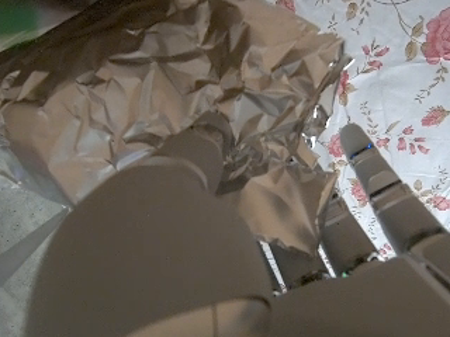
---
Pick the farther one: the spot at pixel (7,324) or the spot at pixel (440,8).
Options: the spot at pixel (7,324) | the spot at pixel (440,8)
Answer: the spot at pixel (7,324)
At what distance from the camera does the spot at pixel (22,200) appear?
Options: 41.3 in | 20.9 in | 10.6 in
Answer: 41.3 in
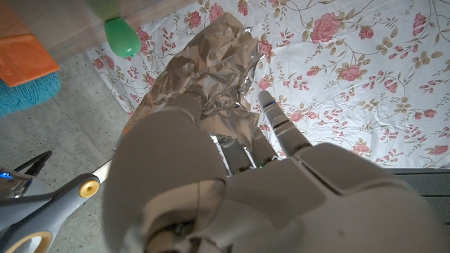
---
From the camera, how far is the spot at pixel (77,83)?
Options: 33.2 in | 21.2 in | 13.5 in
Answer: 33.2 in
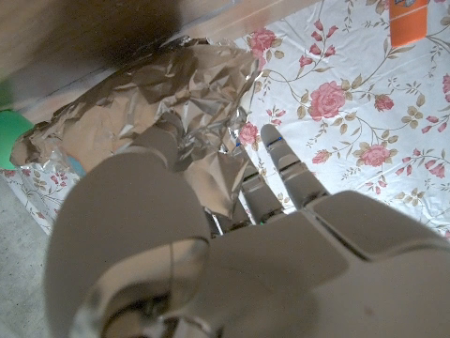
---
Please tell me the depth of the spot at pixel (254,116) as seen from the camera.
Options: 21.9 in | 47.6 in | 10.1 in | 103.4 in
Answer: 21.9 in
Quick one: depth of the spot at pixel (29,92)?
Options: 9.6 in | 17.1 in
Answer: 9.6 in
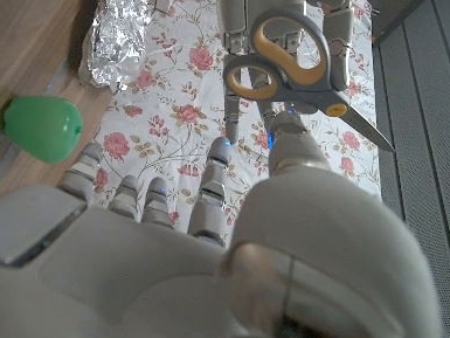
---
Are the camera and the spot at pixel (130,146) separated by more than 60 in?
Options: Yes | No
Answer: No
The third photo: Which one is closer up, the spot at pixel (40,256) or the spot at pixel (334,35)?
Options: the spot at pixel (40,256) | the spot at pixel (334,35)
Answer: the spot at pixel (334,35)
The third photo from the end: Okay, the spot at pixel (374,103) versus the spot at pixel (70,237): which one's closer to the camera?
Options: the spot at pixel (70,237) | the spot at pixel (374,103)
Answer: the spot at pixel (374,103)
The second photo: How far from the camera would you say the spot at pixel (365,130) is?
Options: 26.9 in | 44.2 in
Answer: 26.9 in
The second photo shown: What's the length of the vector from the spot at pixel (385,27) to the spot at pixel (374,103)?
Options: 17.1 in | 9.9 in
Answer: 9.9 in
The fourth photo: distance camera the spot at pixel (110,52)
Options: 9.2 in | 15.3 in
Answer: 15.3 in
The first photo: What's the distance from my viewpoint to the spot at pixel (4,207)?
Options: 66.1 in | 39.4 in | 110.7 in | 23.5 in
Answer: 39.4 in
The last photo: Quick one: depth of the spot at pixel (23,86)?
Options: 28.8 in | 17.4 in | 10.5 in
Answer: 10.5 in
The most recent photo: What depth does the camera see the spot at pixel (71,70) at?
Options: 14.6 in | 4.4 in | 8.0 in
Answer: 14.6 in
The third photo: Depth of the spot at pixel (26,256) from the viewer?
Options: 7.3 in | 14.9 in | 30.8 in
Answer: 30.8 in
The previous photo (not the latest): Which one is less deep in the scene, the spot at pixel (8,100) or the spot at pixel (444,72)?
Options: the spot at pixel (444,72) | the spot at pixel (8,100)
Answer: the spot at pixel (8,100)
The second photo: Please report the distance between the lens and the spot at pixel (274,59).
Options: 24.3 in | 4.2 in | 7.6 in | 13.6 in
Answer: 24.3 in
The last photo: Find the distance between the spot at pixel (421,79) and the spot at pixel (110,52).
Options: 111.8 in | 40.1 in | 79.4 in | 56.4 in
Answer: 79.4 in
